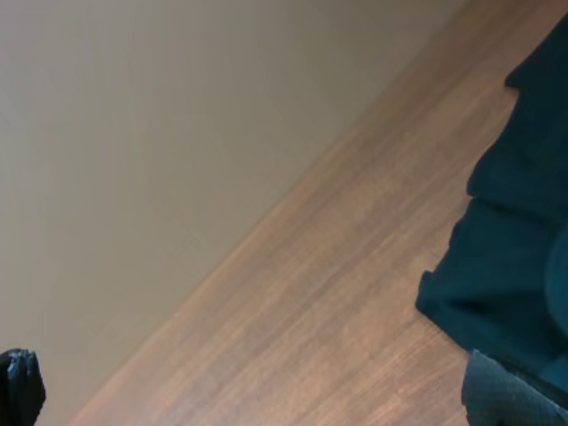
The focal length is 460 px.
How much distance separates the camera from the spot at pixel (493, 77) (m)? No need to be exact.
It's roughly 0.45 meters from the lens.
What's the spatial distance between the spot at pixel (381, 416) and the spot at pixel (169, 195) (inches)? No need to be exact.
About 16 inches, straight-line.
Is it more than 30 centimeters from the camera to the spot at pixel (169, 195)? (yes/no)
Yes
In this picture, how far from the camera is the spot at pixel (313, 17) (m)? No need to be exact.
Looks like 0.55 meters.
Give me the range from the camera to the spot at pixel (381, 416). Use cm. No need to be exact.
It's 30 centimeters away.
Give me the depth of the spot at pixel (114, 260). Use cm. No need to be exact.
Maybe 61 centimeters.
